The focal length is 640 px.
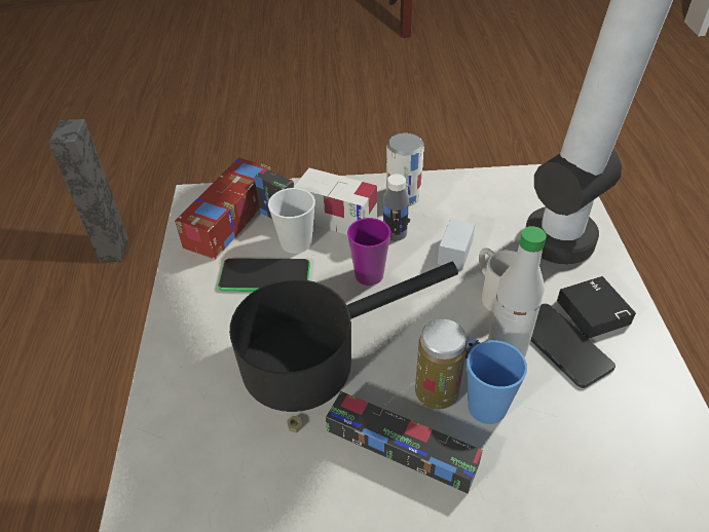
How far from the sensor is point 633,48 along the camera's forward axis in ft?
2.72

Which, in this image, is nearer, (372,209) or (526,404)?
(526,404)

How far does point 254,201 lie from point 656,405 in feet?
2.41

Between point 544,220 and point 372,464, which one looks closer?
point 372,464

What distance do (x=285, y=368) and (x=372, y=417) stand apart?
16.8 cm

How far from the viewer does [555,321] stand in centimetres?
99.9

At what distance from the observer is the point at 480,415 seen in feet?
2.87

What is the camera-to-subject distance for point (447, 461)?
2.652 ft

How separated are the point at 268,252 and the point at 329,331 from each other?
0.21 meters

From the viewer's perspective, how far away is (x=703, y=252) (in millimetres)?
2344

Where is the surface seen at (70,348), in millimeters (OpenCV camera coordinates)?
(-934, 272, 2093)

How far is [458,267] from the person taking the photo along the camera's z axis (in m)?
1.09

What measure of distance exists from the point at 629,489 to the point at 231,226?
2.414ft

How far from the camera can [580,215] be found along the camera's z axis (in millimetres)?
1047

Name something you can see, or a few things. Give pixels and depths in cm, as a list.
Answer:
- bottle [396,206]: 108.9 cm
- cup [494,372]: 89.1 cm
- can [406,161]: 113.8 cm

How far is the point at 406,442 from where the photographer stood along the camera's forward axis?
2.717 ft

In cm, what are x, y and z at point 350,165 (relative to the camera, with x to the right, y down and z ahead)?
(-1.6, -43.1, 275.5)

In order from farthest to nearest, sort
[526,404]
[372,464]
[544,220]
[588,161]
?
[544,220], [588,161], [526,404], [372,464]
